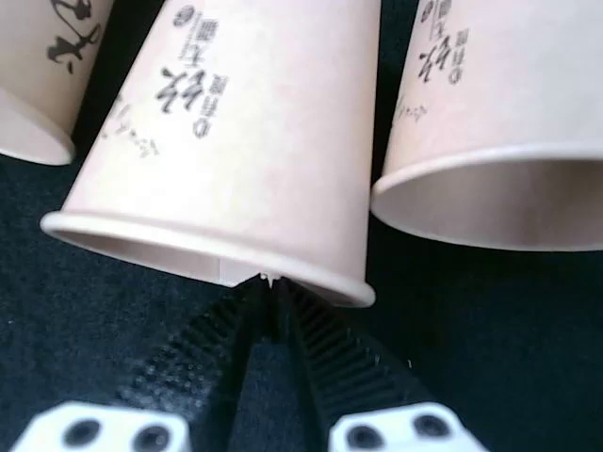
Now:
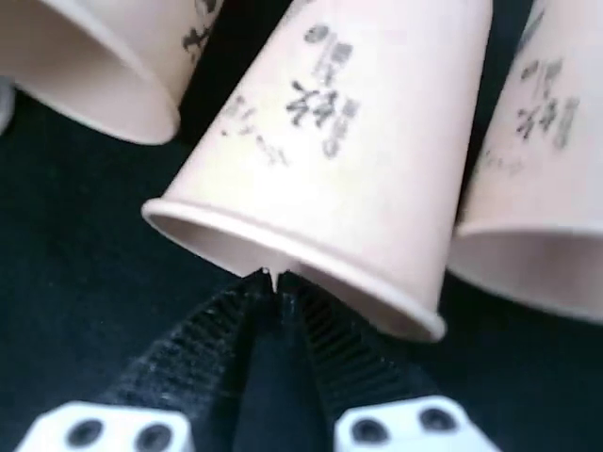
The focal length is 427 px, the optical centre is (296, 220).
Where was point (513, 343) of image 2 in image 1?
[479, 291]
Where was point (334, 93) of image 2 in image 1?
[202, 72]
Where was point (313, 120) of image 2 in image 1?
[182, 103]
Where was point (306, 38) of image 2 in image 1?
[175, 23]
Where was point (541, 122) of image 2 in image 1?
[437, 62]
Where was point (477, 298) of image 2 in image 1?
[435, 252]
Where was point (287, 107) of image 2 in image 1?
[158, 96]
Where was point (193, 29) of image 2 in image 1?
[60, 38]
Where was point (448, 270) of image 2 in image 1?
[400, 230]
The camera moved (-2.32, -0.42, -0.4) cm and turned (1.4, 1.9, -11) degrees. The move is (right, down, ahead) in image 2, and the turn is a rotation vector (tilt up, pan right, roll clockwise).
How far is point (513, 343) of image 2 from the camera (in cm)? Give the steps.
In image 1: (479, 291)
Lens distortion: small
Corrected for the turn = (479, 291) rotated by (-1.4, -1.9, 11) degrees = (446, 333)
Shift in x = 446 − 513 = -67 px
Pixels from centre = 446 − 296 = 150 px
Depth = (focal length × move right − pixels from centre × move ahead) / shift = (427 × (-2.32) − 150 × (-0.4)) / (-67) = (-990.64 − (-60)) / (-67) = -930.64 / (-67) = 13.9 cm
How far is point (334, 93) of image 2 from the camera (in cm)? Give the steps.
In image 1: (202, 72)
Lens distortion: small
Corrected for the turn = (202, 72) rotated by (-1.4, -1.9, 11) degrees = (217, 66)
Shift in x = 217 − 334 = -117 px
Pixels from centre = 217 − 296 = -79 px
Depth = (focal length × move right − pixels from centre × move ahead) / shift = (427 × (-2.32) − (-79) × (-0.4)) / (-117) = (-990.64 − 31.6) / (-117) = -1022.24 / (-117) = 8.7 cm
